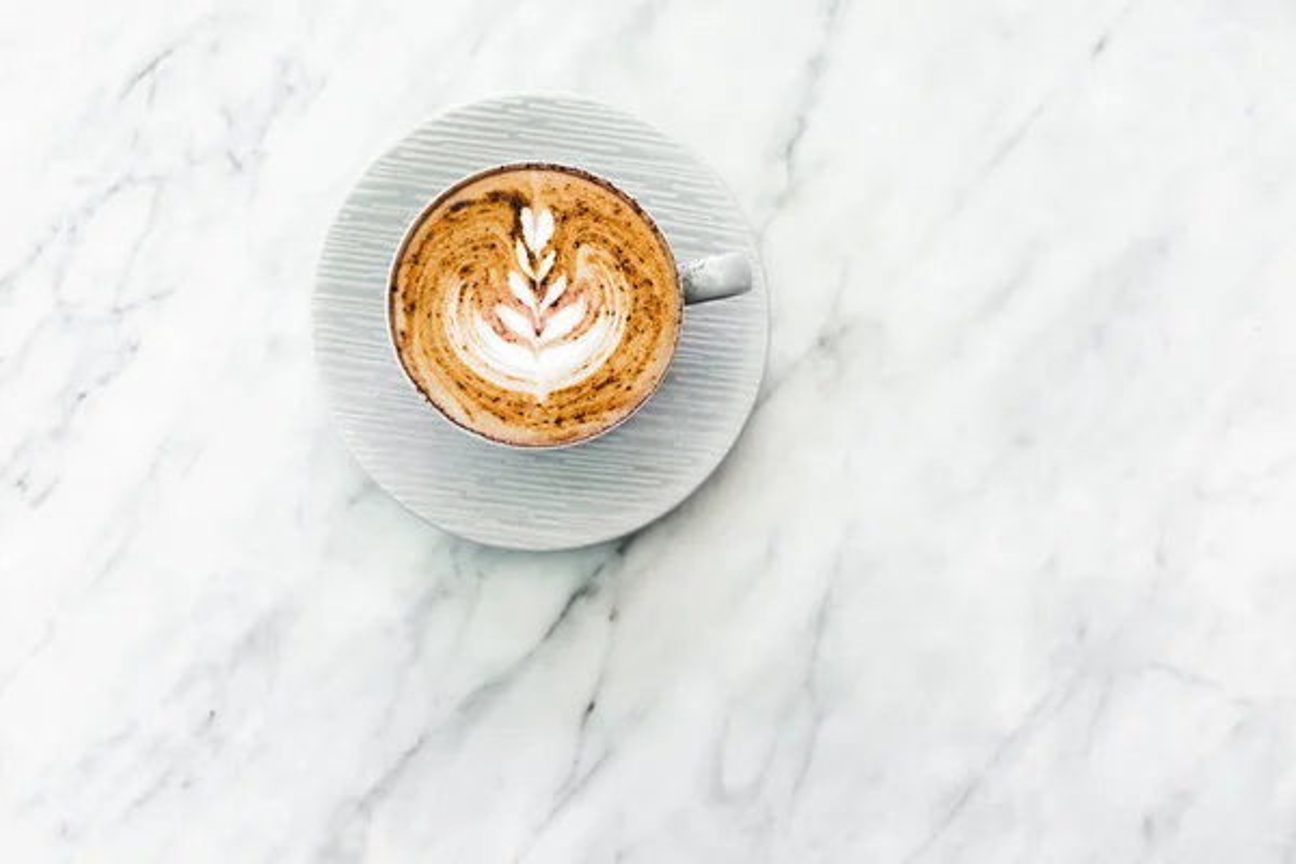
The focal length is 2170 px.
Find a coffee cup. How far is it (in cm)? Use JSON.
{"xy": [541, 305], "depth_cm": 69.0}
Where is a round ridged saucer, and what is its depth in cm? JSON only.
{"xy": [582, 469], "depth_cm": 72.4}
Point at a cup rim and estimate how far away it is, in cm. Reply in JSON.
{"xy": [528, 167], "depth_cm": 68.2}
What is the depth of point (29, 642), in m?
0.759
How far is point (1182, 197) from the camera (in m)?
0.777
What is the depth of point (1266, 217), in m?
0.777
